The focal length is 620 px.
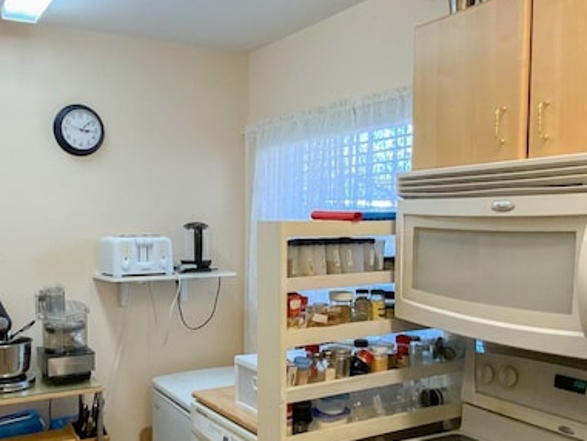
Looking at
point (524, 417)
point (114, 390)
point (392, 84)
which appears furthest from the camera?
point (114, 390)

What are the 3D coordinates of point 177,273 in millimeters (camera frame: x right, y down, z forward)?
(-583, 268, 3080)

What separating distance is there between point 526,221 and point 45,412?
2367 mm

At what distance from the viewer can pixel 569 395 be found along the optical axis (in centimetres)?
169

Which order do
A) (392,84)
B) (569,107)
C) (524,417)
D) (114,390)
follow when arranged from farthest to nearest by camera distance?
(114,390), (392,84), (524,417), (569,107)

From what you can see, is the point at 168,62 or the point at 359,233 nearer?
the point at 359,233

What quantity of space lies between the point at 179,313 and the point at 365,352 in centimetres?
161

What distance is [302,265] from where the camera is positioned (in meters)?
1.76

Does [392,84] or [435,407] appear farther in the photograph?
[392,84]

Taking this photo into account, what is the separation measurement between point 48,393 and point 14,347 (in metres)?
0.24

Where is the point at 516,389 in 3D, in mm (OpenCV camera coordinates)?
(645, 492, 1828)

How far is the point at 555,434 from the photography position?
173 cm

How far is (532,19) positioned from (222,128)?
2.11 m

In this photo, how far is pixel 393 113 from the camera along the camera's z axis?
253 cm

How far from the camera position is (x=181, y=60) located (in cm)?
328

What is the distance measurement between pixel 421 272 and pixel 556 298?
1.42 ft

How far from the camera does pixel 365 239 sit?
6.34 feet

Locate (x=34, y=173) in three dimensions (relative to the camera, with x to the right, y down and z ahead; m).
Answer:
(-1.22, -0.22, 2.86)

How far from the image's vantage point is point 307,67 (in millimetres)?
3047

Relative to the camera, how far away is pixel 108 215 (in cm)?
305

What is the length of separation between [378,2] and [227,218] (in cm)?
139

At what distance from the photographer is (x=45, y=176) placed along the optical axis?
114 inches

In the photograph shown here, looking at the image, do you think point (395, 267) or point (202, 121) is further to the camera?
point (202, 121)
